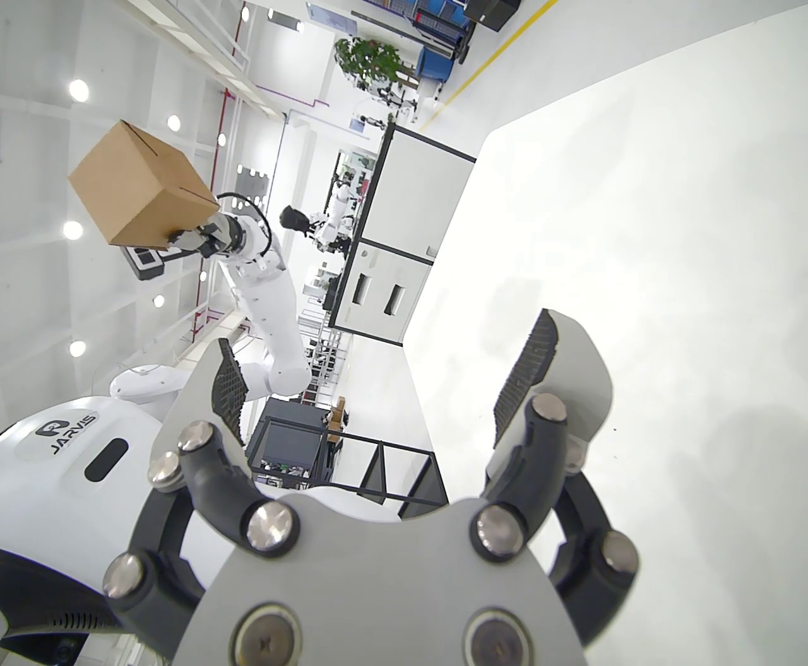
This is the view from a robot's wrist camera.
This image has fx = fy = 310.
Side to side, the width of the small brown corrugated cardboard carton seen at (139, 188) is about 111mm.
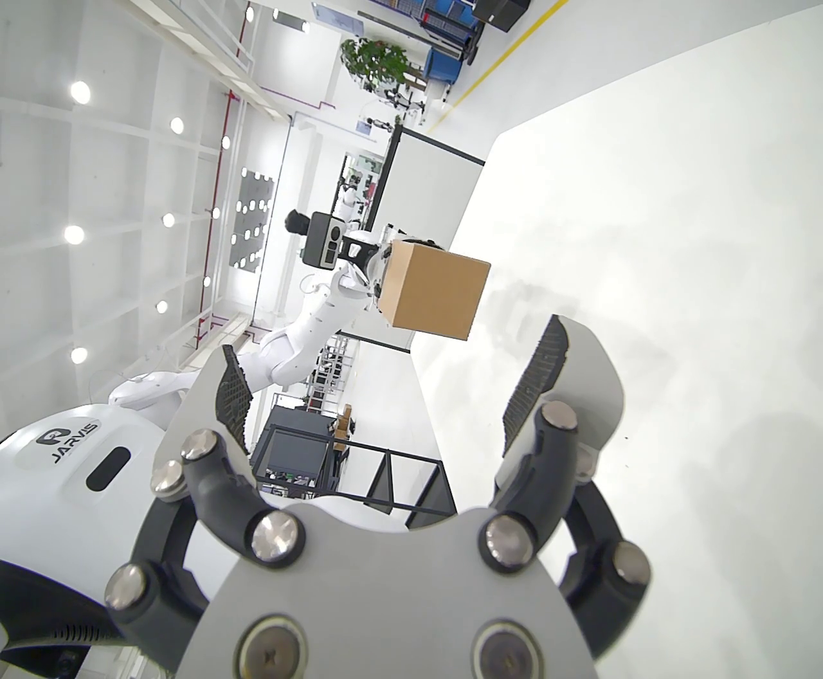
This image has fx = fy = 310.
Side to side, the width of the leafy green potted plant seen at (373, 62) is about 687mm.
